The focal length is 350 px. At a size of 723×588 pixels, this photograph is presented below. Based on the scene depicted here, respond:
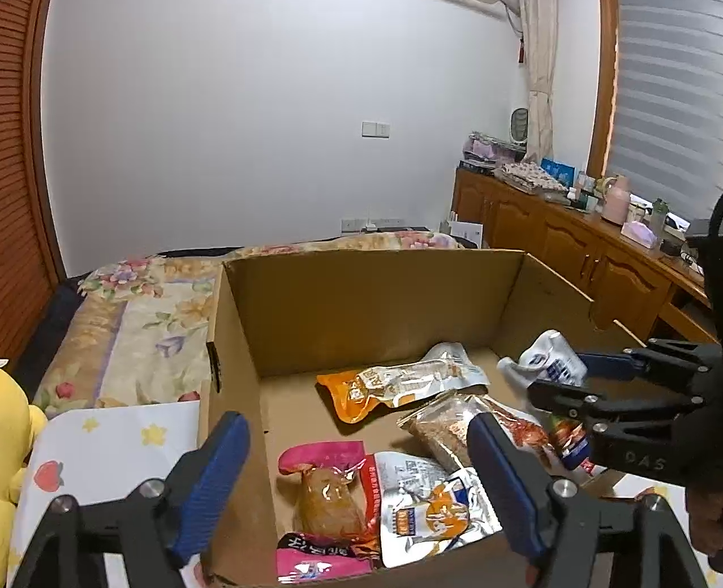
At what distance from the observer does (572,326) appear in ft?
0.903

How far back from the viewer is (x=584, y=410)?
0.142 metres

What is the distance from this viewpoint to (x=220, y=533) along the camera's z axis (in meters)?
0.092

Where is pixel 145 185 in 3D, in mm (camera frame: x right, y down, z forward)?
(-1164, -614, 1562)

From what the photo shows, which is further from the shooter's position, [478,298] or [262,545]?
[478,298]

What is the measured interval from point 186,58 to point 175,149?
0.509 metres

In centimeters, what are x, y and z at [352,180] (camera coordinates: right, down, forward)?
(-5.4, -67.1, 197.2)

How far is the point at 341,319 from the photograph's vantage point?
1.018 ft

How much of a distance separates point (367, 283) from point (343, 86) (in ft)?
5.830

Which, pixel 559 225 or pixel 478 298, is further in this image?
pixel 559 225

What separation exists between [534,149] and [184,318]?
1.945m

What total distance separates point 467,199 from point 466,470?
6.857 feet

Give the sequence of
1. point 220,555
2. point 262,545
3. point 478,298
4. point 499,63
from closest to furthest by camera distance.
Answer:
point 220,555, point 262,545, point 478,298, point 499,63

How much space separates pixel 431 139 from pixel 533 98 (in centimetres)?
70.0

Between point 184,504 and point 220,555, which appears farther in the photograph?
point 220,555

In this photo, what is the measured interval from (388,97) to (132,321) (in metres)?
1.734

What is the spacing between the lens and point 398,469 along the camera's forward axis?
0.221 m

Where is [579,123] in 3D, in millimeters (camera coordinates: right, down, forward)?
(1228, -1003, 1515)

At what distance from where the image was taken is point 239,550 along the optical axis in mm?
102

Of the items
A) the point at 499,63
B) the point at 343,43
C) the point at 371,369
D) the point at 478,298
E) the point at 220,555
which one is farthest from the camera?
the point at 499,63

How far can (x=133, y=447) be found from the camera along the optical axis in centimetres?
22.4

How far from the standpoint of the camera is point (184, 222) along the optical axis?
174.8cm

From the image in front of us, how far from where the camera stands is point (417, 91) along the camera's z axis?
1.795 meters
